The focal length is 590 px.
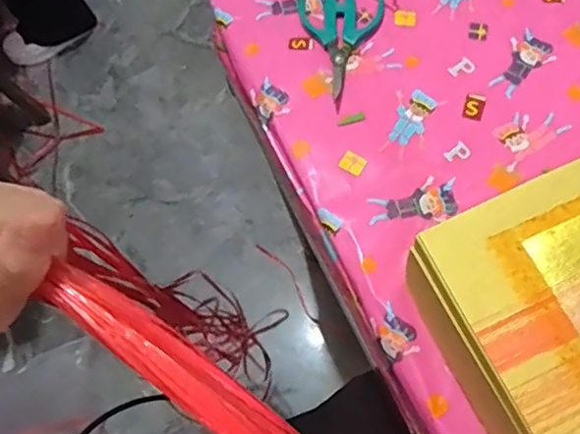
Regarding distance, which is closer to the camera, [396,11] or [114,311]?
[114,311]

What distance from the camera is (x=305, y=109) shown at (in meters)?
0.552

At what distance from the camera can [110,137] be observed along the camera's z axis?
1.496 metres

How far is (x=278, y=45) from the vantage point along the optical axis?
58.1 cm

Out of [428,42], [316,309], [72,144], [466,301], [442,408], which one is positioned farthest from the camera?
[72,144]

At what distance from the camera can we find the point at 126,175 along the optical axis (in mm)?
1428

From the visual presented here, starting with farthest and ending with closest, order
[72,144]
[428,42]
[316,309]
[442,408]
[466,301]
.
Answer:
[72,144], [316,309], [428,42], [442,408], [466,301]

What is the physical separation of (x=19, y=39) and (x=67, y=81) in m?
0.162

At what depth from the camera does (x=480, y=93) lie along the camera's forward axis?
538 millimetres

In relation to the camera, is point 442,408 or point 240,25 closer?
point 442,408

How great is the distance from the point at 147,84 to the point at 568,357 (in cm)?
136.3

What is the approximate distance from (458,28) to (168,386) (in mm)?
455

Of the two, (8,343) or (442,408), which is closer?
(442,408)

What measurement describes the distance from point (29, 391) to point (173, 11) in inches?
43.23

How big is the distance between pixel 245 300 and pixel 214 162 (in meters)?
0.331

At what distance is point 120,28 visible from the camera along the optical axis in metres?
1.581

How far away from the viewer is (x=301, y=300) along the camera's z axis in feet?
4.145

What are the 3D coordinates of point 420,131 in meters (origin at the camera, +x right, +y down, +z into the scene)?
(0.119, -0.078, 0.531)

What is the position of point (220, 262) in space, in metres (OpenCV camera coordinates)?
(-0.151, 0.104, 1.339)

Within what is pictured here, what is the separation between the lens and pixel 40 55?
1576 millimetres

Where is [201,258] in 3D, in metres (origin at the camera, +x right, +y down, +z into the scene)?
(-0.195, 0.095, 1.347)

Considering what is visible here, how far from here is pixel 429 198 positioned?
50.2cm

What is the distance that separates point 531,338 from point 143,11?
1477 mm
